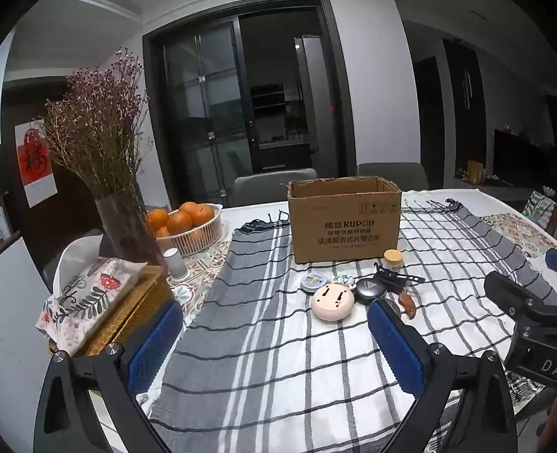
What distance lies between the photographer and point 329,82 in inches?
61.02

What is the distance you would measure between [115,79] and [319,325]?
0.64 m

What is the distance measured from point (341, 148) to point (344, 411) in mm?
1776

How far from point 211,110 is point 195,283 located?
1.57 m

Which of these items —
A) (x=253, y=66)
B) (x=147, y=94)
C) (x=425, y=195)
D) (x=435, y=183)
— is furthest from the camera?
(x=435, y=183)

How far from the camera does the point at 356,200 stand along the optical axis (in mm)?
407

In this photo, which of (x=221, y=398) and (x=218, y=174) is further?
(x=218, y=174)

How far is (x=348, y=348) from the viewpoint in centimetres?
27.6

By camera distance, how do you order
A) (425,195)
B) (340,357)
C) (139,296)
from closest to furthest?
(340,357) < (139,296) < (425,195)

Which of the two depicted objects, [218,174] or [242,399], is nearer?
[242,399]

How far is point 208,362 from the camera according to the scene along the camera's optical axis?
279mm

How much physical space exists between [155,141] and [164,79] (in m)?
0.57

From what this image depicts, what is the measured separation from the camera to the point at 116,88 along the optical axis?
12.38 inches

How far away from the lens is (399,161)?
156.4cm

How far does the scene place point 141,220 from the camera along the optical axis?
1.488 ft

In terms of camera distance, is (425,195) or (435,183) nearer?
(425,195)

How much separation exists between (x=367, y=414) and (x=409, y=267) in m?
0.32

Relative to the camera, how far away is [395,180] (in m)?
0.88

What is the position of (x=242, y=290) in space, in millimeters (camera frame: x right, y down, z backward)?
(-71, 127, -430)

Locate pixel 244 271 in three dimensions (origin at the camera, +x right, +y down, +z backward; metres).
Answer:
(-0.075, 0.101, -0.490)

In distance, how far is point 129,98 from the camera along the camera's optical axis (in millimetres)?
358

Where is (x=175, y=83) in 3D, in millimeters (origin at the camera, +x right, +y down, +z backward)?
(-850, -1215, -1459)

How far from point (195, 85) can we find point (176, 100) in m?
0.20
